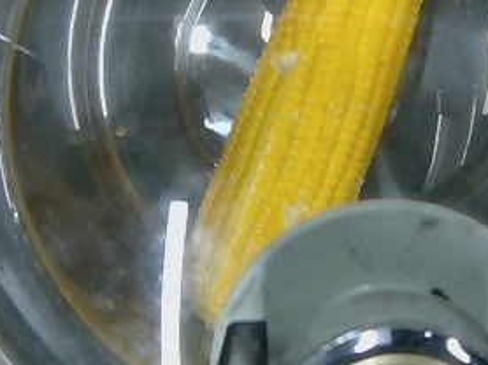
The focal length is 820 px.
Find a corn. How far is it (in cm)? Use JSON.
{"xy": [320, 92], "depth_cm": 25.9}
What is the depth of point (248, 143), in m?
0.263
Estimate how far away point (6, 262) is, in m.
0.211
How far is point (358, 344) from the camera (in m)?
0.134
